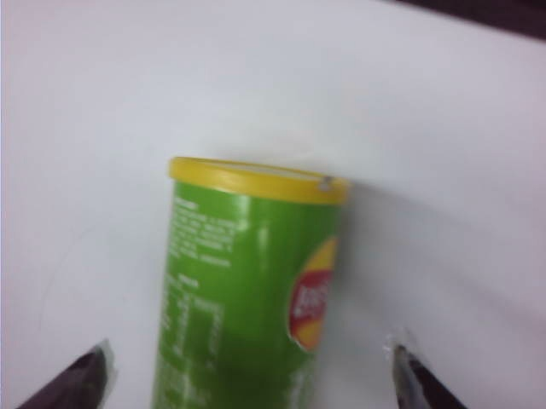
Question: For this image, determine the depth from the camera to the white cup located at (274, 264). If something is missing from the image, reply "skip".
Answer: skip

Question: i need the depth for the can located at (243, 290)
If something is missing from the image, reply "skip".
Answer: About 12.5 cm.

